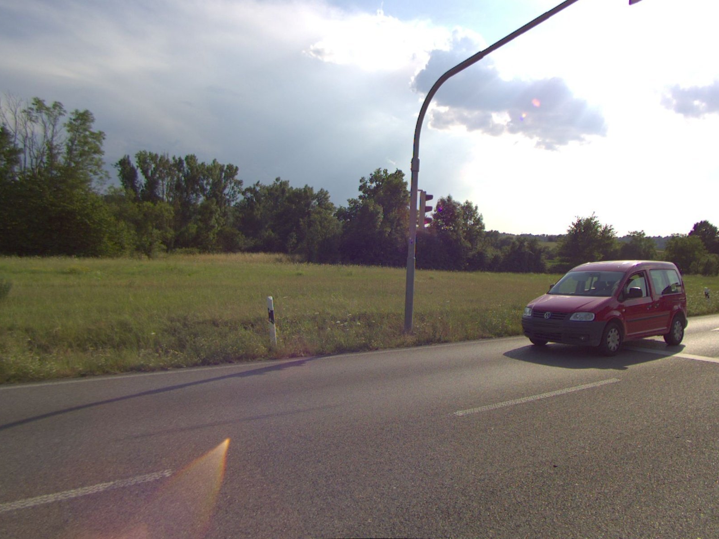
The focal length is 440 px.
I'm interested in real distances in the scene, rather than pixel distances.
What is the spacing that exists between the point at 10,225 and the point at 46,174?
7353 millimetres

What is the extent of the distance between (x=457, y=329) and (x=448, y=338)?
0.93m

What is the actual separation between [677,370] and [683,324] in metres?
4.08

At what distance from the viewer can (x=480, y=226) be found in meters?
62.3

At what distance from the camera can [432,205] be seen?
59.4m

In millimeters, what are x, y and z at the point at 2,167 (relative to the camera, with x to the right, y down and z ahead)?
(-29084, -8019, 37526)

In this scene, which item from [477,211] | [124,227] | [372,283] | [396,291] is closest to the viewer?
[396,291]

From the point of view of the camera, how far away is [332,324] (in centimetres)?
983

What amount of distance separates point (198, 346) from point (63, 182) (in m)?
37.8

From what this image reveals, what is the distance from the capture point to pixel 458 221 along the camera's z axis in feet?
190

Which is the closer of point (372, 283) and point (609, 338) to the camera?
point (609, 338)

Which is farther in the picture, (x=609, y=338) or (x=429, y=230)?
(x=429, y=230)

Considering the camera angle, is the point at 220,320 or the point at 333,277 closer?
the point at 220,320

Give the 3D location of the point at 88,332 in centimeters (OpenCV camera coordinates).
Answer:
(-476, 106, 801)

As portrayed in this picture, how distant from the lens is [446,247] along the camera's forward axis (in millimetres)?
59185

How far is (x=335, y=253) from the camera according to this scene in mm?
51492

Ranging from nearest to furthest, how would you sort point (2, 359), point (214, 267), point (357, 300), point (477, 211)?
point (2, 359) → point (357, 300) → point (214, 267) → point (477, 211)

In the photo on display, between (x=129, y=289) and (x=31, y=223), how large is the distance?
3319cm

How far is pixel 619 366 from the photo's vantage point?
6955mm

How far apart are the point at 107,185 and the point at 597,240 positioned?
67.0m

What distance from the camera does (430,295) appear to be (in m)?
14.8

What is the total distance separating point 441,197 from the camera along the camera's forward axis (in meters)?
58.0

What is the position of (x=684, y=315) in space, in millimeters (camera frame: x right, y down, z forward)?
(7541, 1026, 9937)
